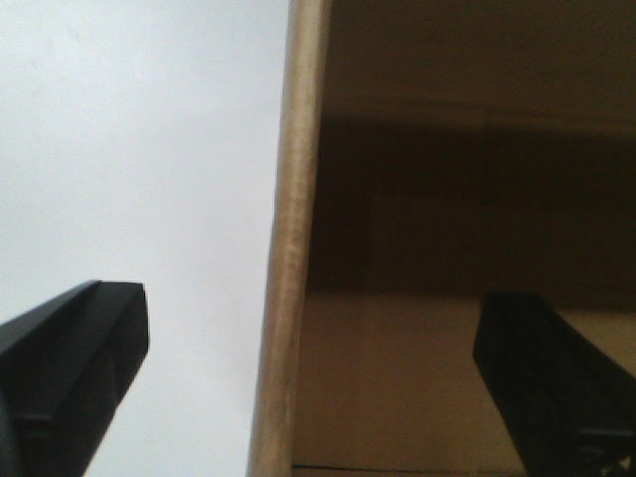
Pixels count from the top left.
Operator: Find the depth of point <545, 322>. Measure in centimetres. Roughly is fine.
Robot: 11
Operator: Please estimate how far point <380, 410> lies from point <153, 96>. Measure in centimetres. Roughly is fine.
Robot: 28
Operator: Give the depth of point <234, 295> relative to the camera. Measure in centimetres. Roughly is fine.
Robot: 36
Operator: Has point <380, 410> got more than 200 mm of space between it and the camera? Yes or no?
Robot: yes
